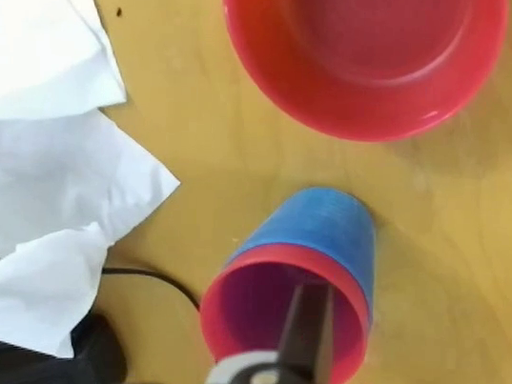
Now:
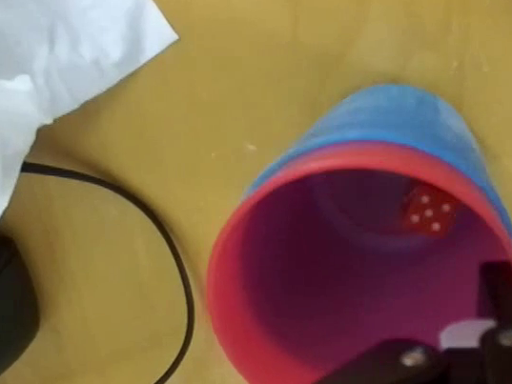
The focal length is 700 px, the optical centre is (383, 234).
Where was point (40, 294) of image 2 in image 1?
[125, 349]
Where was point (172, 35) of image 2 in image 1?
[176, 182]
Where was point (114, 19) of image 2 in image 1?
[143, 178]
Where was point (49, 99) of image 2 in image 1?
[112, 231]
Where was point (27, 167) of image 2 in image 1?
[106, 270]
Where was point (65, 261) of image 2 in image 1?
[137, 326]
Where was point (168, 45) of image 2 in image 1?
[175, 188]
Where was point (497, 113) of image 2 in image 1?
[376, 198]
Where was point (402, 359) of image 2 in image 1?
on the gripper
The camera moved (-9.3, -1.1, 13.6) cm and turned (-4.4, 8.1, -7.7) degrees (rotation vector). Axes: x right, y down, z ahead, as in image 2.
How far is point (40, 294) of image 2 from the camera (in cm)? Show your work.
In image 1: (125, 349)
Lens distortion: small
With the camera's turn undone = (125, 349) rotated by (4.4, -8.1, 7.7) degrees = (-2, 256)
Shift in x = -2 - 40 = -42 px
Pixels from centre = -2 - 383 = -385 px
Depth = (focal length * move right - pixels from centre * move ahead) / shift = (700 * (-9.3) - (-385) * 13.6) / (-42) = (-6510 - (-5236)) / (-42) = -1274 / (-42) = 30.3 cm
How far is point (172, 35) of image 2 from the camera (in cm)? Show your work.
In image 1: (176, 182)
Lens distortion: small
With the camera's turn undone = (176, 182) rotated by (4.4, -8.1, 7.7) degrees = (74, 87)
Shift in x = 74 - 172 = -98 px
Pixels from centre = 74 - 383 = -309 px
Depth = (focal length * move right - pixels from centre * move ahead) / shift = (700 * (-9.3) - (-309) * 13.6) / (-98) = (-6510 - (-4202.4)) / (-98) = -2307.6 / (-98) = 23.5 cm
